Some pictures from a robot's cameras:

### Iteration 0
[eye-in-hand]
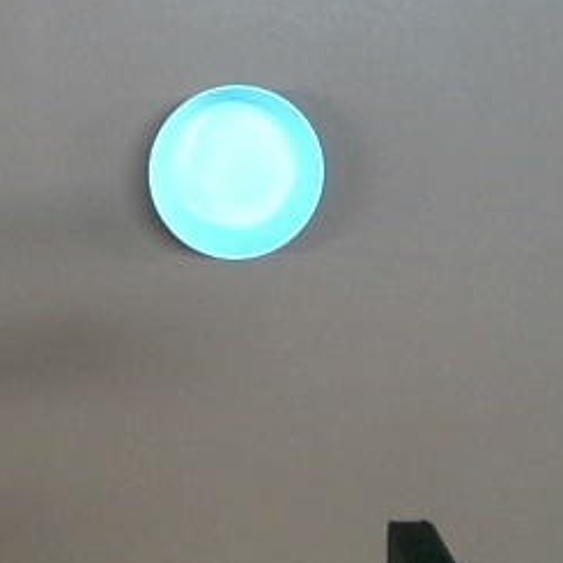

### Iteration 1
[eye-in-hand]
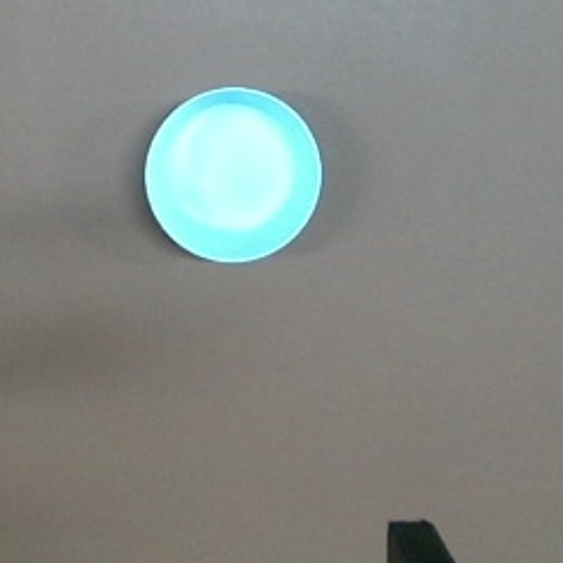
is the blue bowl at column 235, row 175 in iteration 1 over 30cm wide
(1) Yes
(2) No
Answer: 2
